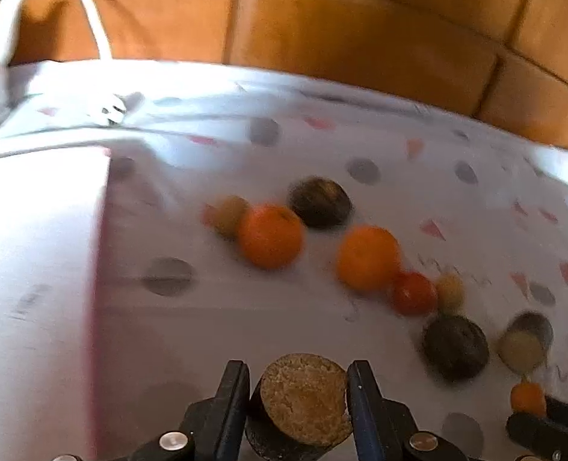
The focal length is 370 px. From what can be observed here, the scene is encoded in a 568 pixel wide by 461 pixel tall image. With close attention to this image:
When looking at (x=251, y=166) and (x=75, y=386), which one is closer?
(x=75, y=386)

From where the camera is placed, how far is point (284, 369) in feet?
0.364

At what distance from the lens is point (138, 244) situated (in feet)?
0.708

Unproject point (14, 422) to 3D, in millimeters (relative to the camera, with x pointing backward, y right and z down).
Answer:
(-116, -123, 81)

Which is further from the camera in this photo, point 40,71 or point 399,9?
point 399,9

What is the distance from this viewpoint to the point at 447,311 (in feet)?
0.734

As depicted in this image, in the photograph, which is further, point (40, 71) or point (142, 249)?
point (40, 71)

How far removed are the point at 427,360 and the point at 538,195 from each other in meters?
0.358

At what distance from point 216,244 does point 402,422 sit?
0.170 meters

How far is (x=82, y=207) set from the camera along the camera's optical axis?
8.99 inches

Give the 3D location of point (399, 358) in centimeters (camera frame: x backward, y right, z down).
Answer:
(-19.2, 6.5, 7.1)

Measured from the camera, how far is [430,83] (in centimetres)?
48.7

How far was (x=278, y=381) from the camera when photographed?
10.8 cm

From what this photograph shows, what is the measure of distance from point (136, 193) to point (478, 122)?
0.514m

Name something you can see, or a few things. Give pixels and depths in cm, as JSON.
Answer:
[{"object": "red tomato", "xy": [414, 293], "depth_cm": 21.2}, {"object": "halved dark fruit", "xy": [302, 410], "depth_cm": 10.1}]

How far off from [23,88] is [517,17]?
2.271ft

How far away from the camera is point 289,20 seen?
416 millimetres

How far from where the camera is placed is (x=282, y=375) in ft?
0.358
